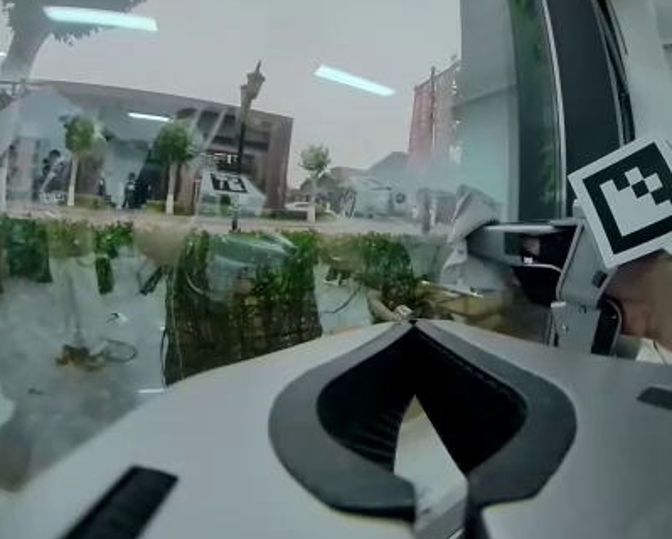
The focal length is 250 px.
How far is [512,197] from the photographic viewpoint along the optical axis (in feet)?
1.536

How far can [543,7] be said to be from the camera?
0.253m

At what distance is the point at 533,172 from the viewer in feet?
1.338

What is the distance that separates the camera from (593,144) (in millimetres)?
284

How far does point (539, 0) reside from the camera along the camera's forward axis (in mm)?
251

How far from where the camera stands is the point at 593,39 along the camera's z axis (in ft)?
0.662

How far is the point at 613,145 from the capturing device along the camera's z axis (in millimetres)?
250

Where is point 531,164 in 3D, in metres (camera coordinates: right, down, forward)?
(0.419, -0.213, 0.407)

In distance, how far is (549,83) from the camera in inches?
12.46

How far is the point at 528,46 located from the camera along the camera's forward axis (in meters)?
0.325

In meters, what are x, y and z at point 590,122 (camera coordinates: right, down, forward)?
(0.491, -0.265, 0.276)
